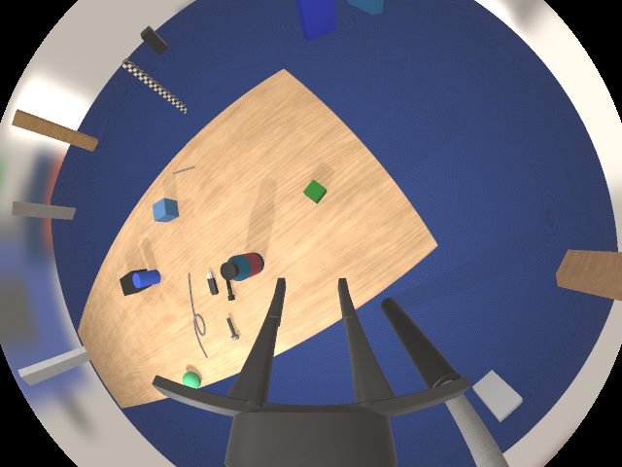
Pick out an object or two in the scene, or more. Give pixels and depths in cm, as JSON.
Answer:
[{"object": "plug", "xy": [212, 283], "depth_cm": 42.1}, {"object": "cylinder", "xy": [146, 278], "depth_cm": 40.3}, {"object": "bolt", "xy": [229, 290], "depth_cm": 41.5}, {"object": "block", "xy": [315, 191], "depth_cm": 37.6}, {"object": "bottle", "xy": [242, 267], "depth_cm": 32.9}]

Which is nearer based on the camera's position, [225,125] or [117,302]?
[225,125]

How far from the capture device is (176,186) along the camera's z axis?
45.4 cm

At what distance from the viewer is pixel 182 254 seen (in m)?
0.447

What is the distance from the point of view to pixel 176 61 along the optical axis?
4.357 ft

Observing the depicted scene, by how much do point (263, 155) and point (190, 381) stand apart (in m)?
0.626

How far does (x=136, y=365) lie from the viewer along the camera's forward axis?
48.6 cm

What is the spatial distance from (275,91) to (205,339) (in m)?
0.655

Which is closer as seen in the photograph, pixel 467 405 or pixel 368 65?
pixel 467 405

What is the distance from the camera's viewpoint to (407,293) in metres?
1.037

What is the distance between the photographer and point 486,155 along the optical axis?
3.178ft

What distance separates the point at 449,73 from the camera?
99.5 centimetres

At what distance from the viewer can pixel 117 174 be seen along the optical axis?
1372 mm

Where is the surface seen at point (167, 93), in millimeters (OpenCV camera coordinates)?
(-1033, -1005, 980)

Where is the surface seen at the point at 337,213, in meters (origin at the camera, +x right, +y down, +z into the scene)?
(0.053, -0.039, 0.401)

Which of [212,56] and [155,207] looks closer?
[155,207]

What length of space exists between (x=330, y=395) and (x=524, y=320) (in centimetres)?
162.6

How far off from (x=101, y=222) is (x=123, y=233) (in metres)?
1.899
